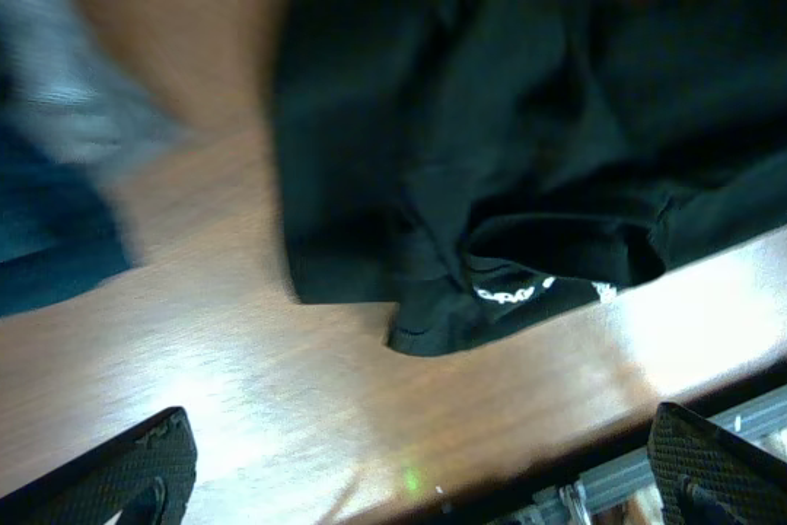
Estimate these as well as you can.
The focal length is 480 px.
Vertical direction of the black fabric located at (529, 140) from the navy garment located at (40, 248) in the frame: up
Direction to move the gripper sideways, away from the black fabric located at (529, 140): left.
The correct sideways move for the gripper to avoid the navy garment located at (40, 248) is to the right.
